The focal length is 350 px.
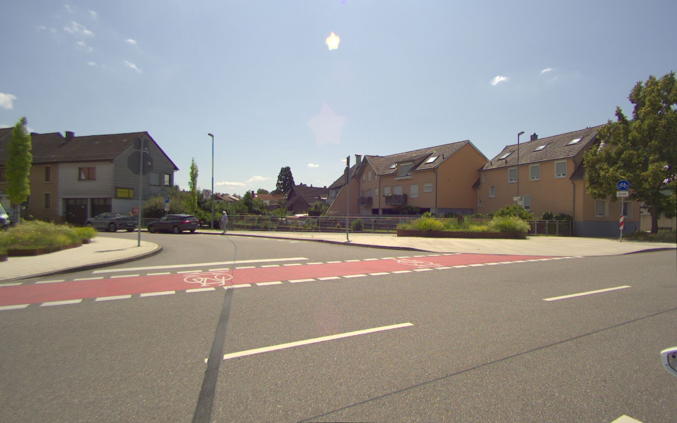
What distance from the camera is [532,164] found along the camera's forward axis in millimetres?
33938

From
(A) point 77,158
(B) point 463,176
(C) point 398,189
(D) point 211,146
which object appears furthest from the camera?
(C) point 398,189

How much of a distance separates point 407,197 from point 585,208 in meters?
19.0

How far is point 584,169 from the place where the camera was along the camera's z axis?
2467 cm

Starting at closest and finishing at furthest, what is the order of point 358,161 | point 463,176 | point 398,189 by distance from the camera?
point 463,176 → point 398,189 → point 358,161

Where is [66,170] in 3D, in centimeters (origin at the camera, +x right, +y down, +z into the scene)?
(-2807, -431, 3552)

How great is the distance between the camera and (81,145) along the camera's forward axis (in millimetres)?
37076

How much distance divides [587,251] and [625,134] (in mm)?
16423

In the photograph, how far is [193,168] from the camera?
114 ft

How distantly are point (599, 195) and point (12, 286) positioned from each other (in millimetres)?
32912

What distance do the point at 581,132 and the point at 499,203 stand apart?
9.71 m

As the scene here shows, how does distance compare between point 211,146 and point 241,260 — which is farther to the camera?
point 211,146

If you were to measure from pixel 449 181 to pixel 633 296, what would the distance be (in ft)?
116

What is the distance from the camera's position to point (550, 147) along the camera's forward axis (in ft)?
110

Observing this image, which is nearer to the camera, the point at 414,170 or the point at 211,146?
the point at 211,146

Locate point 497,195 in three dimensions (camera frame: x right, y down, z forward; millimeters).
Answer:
(17061, -1915, 37891)

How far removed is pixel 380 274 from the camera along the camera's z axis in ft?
26.6

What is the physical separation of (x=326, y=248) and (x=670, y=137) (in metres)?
23.2

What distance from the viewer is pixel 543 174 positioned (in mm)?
32757

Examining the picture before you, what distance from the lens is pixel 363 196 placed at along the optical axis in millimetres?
51259

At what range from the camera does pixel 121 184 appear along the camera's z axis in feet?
114

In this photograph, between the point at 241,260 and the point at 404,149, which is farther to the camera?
the point at 404,149

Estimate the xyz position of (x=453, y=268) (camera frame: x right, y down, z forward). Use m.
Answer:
(2.93, 1.36, 9.07)
